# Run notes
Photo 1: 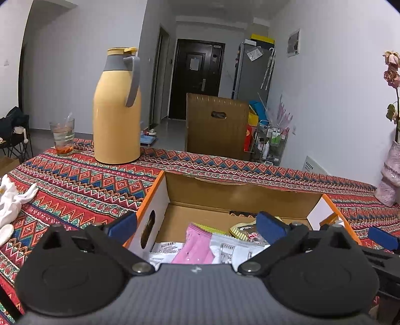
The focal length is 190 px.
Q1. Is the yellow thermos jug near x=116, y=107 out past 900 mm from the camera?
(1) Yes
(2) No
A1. 2

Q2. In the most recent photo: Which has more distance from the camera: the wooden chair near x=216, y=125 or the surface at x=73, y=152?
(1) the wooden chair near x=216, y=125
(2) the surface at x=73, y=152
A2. 1

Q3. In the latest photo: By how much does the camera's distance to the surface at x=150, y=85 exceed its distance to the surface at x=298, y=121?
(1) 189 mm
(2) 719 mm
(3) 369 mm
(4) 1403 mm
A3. 4

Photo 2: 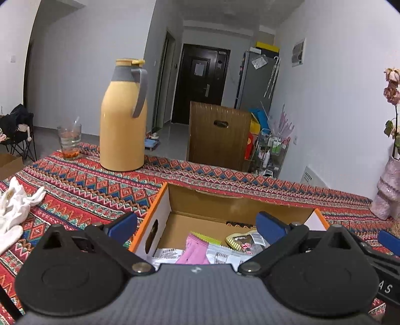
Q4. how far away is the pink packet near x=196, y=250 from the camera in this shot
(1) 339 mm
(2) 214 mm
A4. 2

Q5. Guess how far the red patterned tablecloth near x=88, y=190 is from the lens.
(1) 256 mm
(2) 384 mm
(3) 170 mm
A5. 2

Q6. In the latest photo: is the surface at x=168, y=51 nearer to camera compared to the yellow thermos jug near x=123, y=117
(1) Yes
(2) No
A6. 2

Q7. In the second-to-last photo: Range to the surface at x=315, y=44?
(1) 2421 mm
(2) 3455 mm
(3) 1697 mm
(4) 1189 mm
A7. 4

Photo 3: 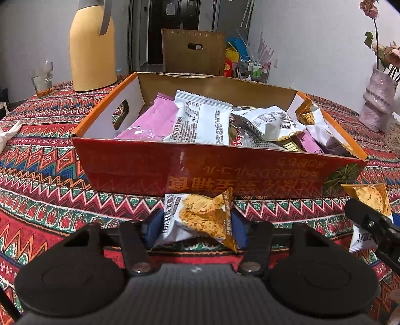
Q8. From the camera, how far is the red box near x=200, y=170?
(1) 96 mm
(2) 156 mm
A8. 2

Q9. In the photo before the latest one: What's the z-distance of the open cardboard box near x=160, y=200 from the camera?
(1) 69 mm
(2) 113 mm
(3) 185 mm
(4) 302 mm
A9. 4

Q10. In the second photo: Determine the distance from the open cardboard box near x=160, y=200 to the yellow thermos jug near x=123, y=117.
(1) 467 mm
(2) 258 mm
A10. 2

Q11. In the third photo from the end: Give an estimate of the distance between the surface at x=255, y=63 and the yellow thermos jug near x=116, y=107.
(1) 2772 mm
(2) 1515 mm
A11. 1

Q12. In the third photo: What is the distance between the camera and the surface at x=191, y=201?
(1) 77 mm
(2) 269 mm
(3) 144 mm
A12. 3

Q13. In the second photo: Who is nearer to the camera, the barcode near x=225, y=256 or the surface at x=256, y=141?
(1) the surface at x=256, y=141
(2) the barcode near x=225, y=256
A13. 2

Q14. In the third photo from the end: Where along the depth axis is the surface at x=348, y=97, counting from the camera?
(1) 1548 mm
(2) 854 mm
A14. 2

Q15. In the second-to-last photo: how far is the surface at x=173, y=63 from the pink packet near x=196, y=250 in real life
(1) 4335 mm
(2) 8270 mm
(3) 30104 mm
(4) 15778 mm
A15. 1

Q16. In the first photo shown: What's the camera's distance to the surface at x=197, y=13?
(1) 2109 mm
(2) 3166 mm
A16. 2

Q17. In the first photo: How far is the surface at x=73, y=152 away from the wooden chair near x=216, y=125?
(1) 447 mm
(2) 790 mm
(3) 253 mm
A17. 2

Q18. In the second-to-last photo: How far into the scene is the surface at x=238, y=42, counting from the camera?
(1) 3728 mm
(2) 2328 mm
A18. 1

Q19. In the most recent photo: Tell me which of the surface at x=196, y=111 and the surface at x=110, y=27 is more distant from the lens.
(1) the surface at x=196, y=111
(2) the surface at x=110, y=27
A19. 2

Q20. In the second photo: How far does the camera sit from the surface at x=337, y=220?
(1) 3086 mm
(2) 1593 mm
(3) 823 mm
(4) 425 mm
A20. 4

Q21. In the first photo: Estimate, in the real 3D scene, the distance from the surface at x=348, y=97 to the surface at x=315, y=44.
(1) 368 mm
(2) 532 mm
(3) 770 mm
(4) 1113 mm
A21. 3

